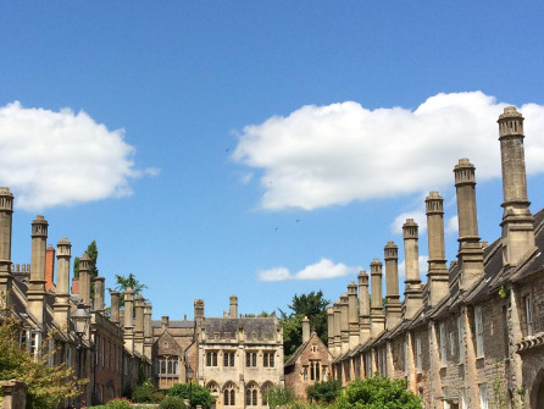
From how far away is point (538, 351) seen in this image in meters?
11.7

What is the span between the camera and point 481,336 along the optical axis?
34.4m

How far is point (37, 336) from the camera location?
1670 inches

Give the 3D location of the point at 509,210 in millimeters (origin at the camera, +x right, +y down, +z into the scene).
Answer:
(8424, 244, 31989)

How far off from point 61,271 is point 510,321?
91.0ft

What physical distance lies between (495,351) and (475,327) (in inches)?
106

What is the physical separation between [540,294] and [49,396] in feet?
52.0

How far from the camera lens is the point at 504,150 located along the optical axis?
103ft

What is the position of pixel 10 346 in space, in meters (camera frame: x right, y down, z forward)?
(-7.06, 3.83, 22.23)

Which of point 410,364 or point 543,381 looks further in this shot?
point 410,364

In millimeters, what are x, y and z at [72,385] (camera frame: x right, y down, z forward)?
(-6211, 5639, 25854)

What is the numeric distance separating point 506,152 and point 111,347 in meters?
44.0

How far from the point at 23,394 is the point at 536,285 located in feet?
54.9

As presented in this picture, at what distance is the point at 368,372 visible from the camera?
2316 inches

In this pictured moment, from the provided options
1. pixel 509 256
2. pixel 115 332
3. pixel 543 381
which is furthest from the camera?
pixel 115 332

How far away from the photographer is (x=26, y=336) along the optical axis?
4271cm

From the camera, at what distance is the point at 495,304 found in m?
32.7

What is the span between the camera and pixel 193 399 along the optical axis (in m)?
74.5

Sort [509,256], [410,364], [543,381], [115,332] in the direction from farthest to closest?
[115,332], [410,364], [509,256], [543,381]

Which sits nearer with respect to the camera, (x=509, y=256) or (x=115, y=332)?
(x=509, y=256)

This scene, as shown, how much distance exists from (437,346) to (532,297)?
12.3m

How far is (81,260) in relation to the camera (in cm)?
4808
